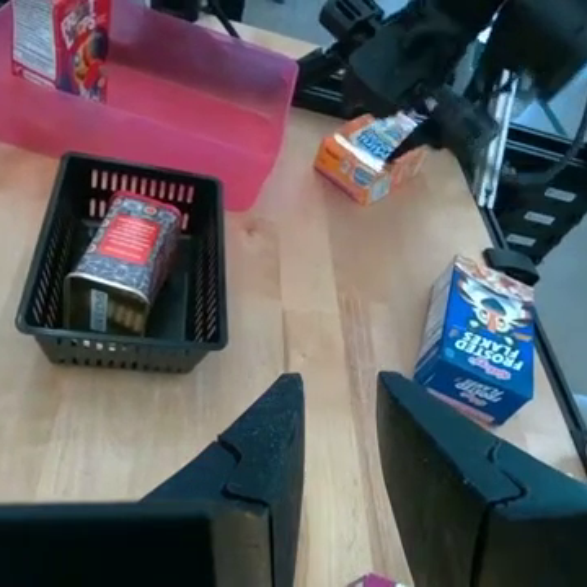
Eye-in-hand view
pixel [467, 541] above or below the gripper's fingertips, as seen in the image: Below.
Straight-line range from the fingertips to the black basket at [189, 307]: 270mm.
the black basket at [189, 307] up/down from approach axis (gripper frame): Down by 76mm.
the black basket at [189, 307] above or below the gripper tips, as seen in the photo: Above.
